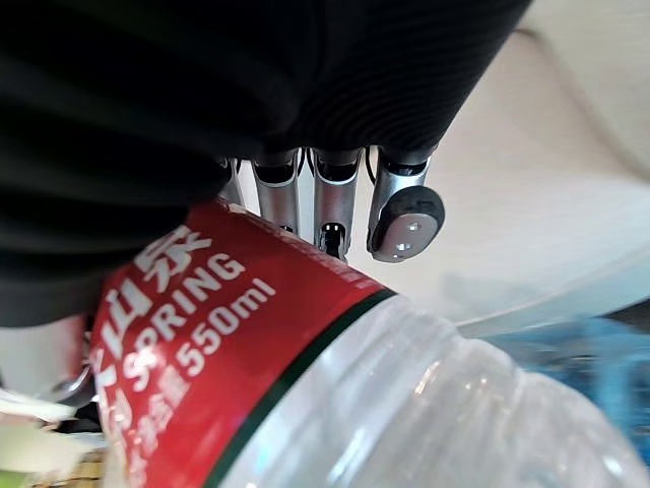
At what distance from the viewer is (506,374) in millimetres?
67

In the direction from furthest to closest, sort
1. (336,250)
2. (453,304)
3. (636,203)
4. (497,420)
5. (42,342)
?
(453,304) > (636,203) > (336,250) > (42,342) > (497,420)

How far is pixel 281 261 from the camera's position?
0.073 metres

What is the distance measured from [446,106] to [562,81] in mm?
271

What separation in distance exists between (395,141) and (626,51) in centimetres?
24.2

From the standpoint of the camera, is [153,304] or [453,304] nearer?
[153,304]

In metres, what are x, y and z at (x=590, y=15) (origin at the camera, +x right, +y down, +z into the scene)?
(0.186, -0.164, 0.200)

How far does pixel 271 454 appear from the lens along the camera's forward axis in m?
0.053

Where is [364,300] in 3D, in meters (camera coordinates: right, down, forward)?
(0.011, 0.010, 0.068)

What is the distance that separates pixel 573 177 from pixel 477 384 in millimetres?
338

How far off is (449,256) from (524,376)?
13.85 inches

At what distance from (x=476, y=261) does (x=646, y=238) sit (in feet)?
0.486

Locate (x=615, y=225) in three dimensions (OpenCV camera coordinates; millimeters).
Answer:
(284, -30, 287)

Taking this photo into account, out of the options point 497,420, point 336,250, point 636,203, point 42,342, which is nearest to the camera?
point 497,420

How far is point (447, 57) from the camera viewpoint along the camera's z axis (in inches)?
1.98

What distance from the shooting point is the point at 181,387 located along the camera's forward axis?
0.061 metres

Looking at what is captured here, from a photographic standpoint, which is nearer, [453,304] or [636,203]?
[636,203]

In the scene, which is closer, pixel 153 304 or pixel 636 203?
pixel 153 304

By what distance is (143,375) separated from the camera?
0.065 m

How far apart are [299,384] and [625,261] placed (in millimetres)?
392

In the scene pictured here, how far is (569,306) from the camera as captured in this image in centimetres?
34.5

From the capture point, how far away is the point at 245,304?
66 millimetres

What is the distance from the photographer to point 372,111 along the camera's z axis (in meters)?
0.063
